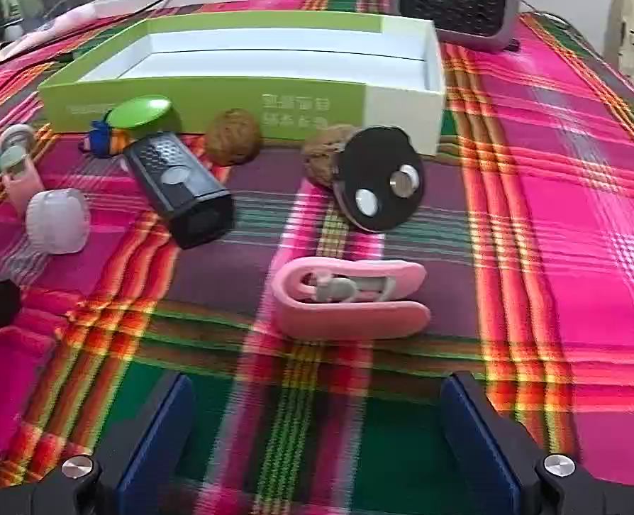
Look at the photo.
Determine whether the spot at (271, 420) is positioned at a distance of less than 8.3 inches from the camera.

yes

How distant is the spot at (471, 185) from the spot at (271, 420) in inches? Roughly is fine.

6

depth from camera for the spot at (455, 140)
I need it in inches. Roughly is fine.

9

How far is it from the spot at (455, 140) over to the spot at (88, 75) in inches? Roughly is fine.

10

